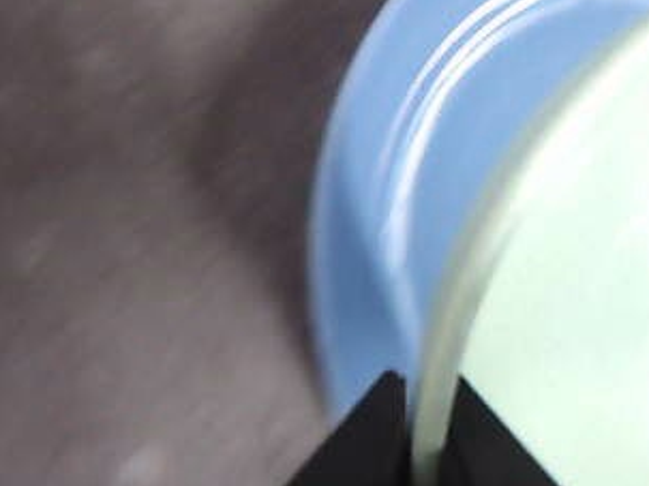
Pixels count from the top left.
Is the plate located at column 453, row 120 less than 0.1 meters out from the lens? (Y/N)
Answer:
N
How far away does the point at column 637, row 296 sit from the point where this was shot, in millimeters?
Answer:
~153 millimeters
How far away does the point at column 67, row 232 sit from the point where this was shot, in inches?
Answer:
~9 inches
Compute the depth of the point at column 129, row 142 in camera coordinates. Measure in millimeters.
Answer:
~228 millimeters
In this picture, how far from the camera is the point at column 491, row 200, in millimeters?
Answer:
~101 millimeters
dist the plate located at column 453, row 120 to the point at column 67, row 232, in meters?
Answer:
~0.09 meters
